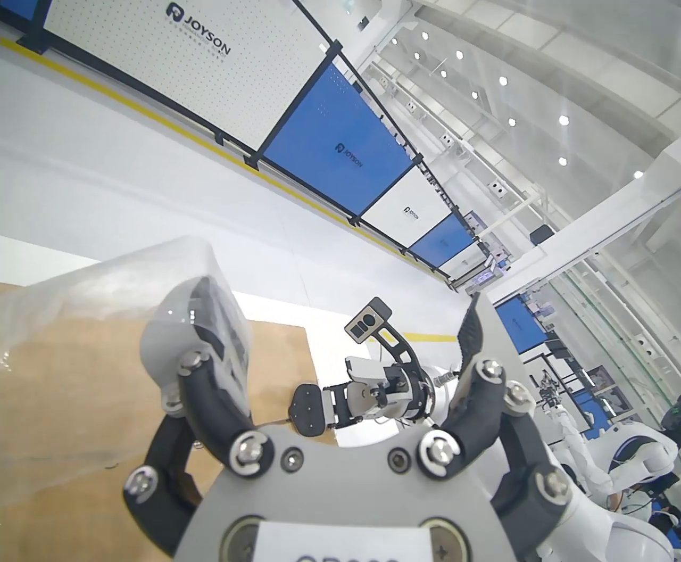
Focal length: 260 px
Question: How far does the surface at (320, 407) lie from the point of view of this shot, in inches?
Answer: 12.0 inches

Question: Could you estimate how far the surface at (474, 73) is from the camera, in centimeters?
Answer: 525.5 centimeters

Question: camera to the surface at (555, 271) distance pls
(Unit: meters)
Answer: 4.979 meters

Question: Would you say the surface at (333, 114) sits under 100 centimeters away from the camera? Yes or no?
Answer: No

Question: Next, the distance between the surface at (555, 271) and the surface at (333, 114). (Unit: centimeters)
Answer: 532.3 centimeters

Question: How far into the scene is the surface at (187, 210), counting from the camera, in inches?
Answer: 55.2 inches

